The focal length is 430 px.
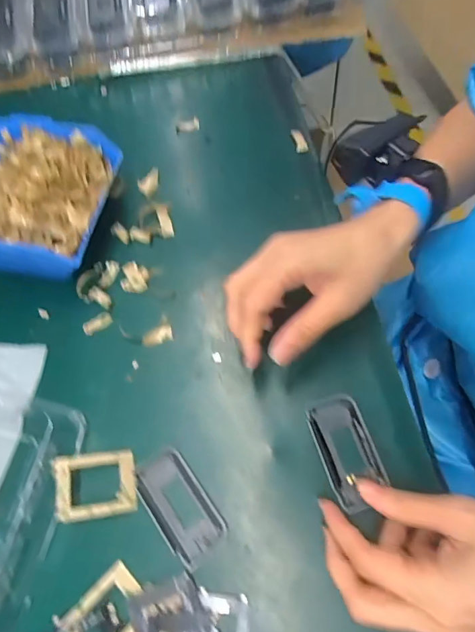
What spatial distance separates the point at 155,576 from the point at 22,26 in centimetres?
55.0

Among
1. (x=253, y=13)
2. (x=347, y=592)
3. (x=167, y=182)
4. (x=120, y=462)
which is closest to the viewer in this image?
(x=347, y=592)

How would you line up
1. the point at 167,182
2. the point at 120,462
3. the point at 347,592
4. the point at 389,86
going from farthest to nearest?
the point at 389,86 > the point at 167,182 > the point at 120,462 > the point at 347,592

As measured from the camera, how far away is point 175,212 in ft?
1.327

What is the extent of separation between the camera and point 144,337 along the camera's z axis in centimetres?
35.5

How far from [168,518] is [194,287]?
0.603 ft

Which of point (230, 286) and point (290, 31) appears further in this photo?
point (290, 31)

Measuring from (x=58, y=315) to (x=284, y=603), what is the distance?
0.912ft

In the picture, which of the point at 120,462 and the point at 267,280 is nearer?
the point at 267,280

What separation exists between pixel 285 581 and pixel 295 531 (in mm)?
31

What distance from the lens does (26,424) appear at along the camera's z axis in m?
0.313

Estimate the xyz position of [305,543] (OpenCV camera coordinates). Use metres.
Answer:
(0.046, 0.154, 0.289)

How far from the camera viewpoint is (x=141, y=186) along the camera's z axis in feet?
1.372

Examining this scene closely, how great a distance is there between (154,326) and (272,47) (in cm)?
35.6

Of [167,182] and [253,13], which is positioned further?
[253,13]

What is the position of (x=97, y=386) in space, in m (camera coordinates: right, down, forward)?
(-0.111, 0.056, 0.341)

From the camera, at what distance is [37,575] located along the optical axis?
11.51 inches

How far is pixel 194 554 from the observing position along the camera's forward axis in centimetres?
28.7

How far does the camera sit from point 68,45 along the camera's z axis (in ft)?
1.536

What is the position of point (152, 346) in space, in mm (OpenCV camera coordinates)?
(-70, 25, 352)

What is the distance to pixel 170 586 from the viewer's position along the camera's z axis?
11.16 inches

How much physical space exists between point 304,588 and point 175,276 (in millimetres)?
254

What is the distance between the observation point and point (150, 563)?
11.46 inches
